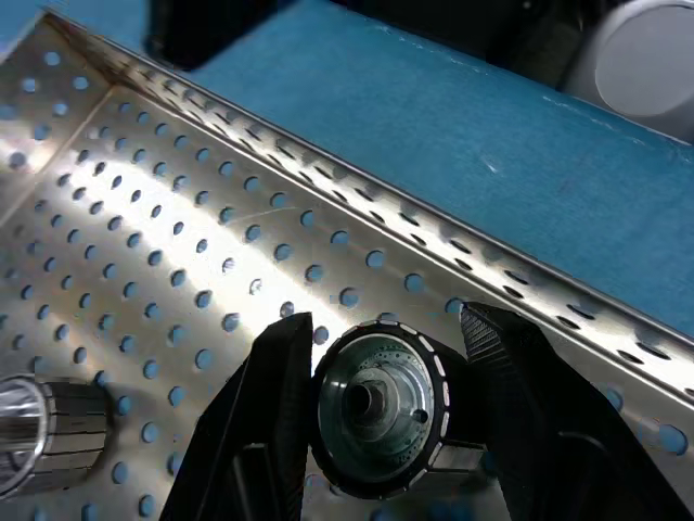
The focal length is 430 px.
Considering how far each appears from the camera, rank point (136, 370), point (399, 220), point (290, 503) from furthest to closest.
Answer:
1. point (136, 370)
2. point (399, 220)
3. point (290, 503)

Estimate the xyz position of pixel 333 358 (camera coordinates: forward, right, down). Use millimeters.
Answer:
(96, -3, 21)

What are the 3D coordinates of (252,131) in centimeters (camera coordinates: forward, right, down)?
(15.1, -3.4, -4.7)

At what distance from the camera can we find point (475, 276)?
0.474ft

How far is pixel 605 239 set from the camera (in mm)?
140

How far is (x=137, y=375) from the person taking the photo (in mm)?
170

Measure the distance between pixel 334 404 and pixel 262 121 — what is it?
91 millimetres

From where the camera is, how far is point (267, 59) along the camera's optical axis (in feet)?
0.65

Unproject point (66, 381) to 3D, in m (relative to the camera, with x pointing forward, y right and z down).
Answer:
(0.160, -0.107, 0.044)

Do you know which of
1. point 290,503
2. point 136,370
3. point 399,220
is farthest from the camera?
point 136,370

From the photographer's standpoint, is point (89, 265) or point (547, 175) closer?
point (547, 175)

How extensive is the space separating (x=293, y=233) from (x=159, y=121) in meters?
0.10

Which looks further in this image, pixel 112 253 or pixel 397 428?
pixel 112 253

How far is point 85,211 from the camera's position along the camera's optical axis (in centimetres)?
20.6

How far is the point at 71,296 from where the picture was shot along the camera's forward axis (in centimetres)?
19.2

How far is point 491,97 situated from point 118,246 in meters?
0.17

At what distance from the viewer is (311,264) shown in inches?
6.41

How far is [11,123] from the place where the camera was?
206 mm

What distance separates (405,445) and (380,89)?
0.15 meters

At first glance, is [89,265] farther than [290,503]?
Yes

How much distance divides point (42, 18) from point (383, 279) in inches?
7.44

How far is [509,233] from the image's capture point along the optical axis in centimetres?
14.8

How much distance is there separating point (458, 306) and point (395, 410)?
0.212 ft
